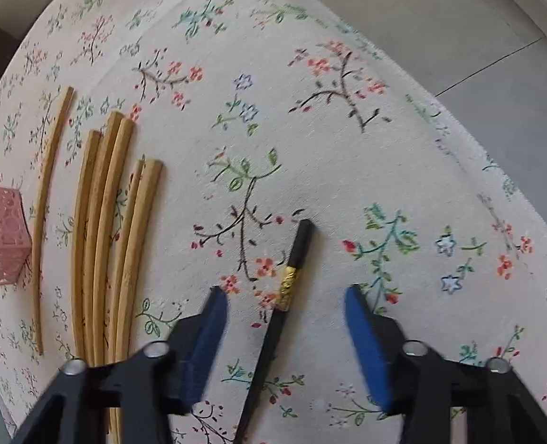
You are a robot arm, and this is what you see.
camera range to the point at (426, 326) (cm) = 11.4
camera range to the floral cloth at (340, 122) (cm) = 12.7
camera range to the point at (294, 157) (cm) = 13.2
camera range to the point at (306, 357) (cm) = 12.9
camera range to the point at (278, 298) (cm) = 13.0
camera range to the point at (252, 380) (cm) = 13.6
